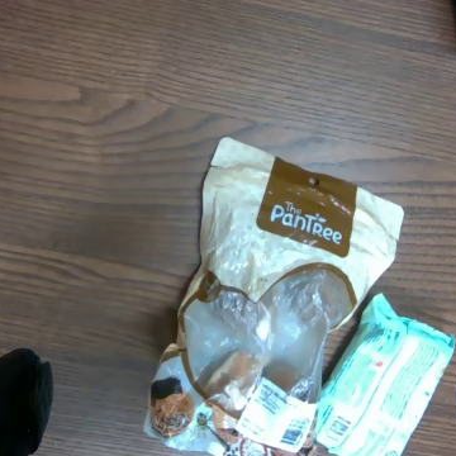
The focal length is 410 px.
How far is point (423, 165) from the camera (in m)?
0.328
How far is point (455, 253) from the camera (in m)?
0.332
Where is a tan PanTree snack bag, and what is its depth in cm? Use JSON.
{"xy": [300, 232], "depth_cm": 28.6}
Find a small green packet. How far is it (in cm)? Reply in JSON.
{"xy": [388, 373], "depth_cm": 30.4}
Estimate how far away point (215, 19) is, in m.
0.313
